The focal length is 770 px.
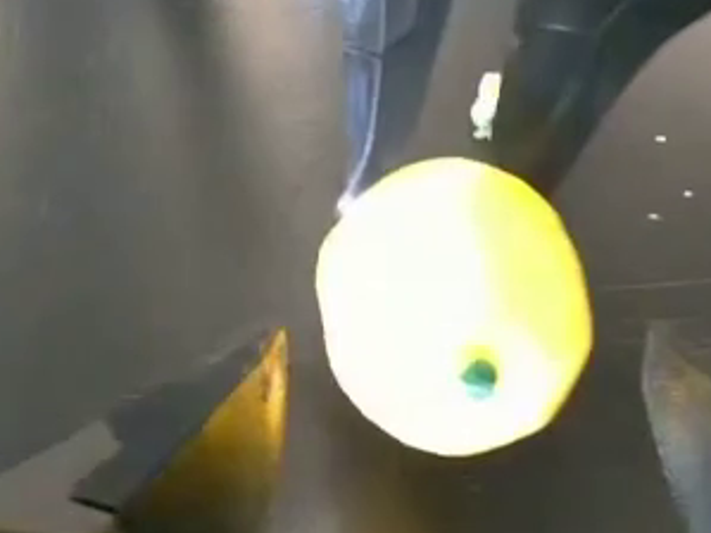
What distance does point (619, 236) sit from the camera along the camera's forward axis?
247 millimetres

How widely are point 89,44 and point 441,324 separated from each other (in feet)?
0.794

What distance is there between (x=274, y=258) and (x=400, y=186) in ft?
0.356

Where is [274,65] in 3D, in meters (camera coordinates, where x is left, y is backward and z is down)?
(0.031, -0.302, -0.079)

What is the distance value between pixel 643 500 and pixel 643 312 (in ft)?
0.193

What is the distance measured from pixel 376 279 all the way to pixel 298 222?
0.403 ft

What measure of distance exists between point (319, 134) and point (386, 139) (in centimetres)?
12.4

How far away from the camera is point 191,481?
0.071 m

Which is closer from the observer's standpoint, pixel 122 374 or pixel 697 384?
pixel 697 384

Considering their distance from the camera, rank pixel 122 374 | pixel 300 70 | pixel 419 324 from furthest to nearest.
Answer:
pixel 300 70, pixel 122 374, pixel 419 324

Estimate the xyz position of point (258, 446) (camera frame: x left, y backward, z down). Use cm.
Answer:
(1.1, -9.1, 2.1)

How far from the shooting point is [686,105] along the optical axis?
0.286 m

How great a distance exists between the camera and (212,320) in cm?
22.9

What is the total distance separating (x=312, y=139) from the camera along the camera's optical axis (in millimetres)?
276

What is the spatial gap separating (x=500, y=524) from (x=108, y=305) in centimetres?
12.7

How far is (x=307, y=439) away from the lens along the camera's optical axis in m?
0.205

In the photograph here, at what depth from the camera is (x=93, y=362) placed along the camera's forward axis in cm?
22.1

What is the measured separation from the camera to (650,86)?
29.3cm

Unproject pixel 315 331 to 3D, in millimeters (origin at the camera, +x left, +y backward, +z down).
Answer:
(11, -226, 19)

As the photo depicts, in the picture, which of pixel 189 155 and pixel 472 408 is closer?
pixel 472 408

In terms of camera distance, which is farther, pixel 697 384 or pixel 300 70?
pixel 300 70

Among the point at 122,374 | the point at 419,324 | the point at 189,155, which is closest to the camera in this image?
the point at 419,324

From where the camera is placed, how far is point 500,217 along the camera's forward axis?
133mm
